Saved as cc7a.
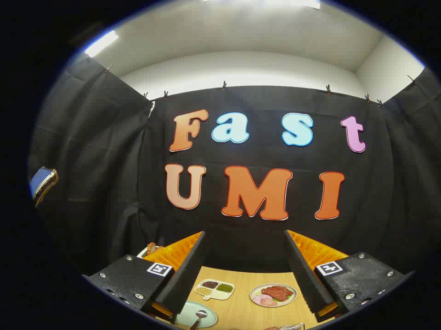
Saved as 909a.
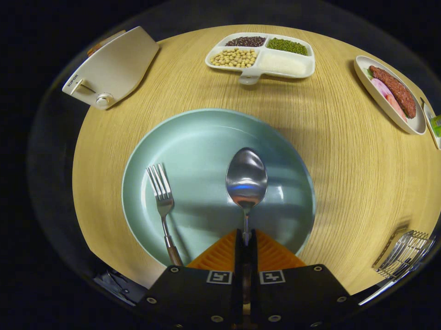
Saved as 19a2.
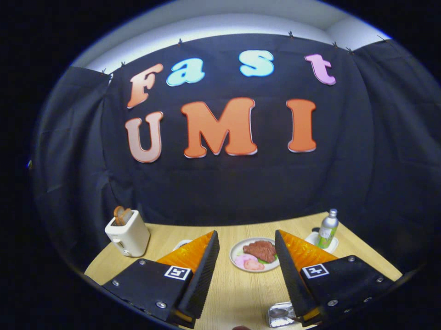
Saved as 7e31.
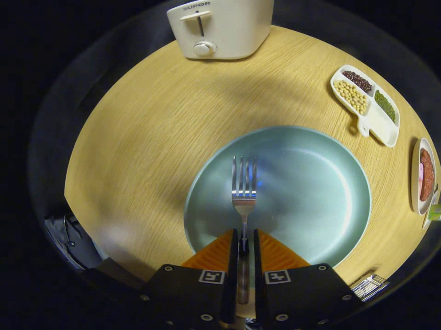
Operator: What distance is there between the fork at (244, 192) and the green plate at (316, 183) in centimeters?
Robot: About 8.6 cm.
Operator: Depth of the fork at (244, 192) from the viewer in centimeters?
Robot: About 14.9 cm.
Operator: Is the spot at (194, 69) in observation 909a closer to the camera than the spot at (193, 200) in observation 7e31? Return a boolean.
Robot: False
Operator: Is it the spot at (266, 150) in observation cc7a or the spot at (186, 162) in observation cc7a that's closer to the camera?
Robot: The spot at (266, 150) in observation cc7a.
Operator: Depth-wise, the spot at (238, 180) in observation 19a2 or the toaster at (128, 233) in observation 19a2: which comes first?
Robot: The toaster at (128, 233) in observation 19a2.
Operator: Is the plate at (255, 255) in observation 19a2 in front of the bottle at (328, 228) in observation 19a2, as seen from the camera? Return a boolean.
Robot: False
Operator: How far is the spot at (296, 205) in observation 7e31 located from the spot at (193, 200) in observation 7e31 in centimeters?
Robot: About 11.3 cm.
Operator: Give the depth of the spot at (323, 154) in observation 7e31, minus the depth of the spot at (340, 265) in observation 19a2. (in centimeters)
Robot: 10.0 cm.
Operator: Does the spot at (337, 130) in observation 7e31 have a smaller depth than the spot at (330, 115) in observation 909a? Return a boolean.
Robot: False
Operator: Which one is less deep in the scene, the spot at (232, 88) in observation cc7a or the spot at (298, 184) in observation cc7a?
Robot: The spot at (298, 184) in observation cc7a.
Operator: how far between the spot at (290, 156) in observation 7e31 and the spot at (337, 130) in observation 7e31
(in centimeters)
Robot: About 9.5 cm.
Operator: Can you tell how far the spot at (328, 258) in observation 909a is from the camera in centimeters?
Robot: About 11.8 cm.
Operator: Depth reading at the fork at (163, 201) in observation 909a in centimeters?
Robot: About 16.2 cm.
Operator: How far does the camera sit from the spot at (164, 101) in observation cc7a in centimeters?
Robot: About 108.7 cm.
